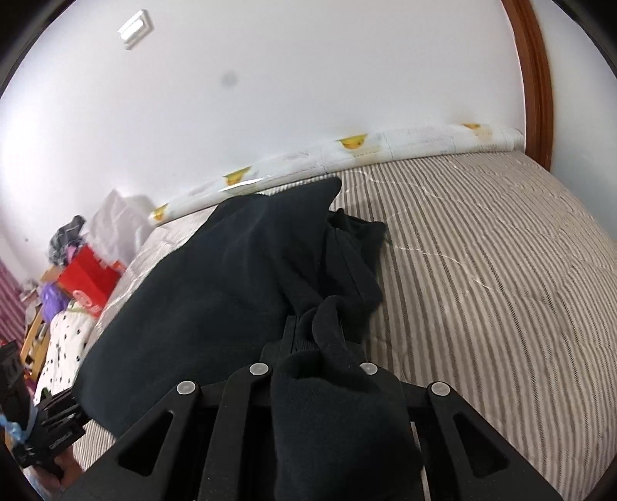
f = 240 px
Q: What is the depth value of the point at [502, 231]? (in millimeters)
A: 202 millimeters
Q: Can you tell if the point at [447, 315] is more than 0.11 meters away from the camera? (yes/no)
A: Yes
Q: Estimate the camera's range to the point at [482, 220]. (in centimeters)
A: 22.3 centimeters
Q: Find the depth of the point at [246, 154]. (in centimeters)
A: 46.4 centimeters
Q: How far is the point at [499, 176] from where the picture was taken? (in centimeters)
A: 27.0 centimeters
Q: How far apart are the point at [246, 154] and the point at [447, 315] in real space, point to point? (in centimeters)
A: 47.6 centimeters
